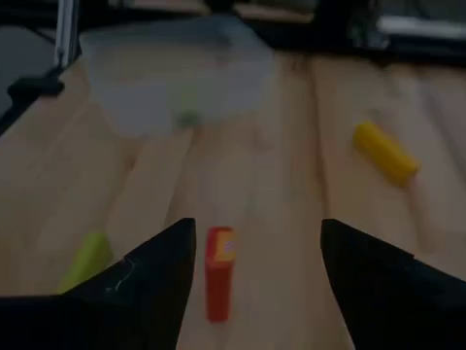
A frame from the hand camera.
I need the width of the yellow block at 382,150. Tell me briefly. About 1.1 inches.
